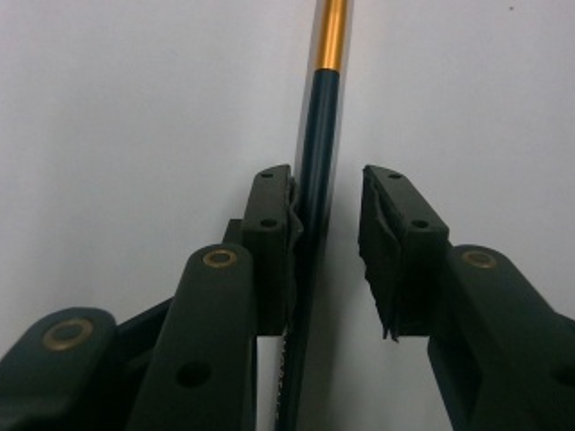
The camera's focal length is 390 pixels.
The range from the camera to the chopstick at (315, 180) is 10.0 cm.
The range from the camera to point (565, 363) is 4.8 cm.
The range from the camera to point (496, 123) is 11.9 cm.
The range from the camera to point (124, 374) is 5.6 cm.
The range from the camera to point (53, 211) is 10.6 cm.
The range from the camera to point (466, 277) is 6.5 cm.
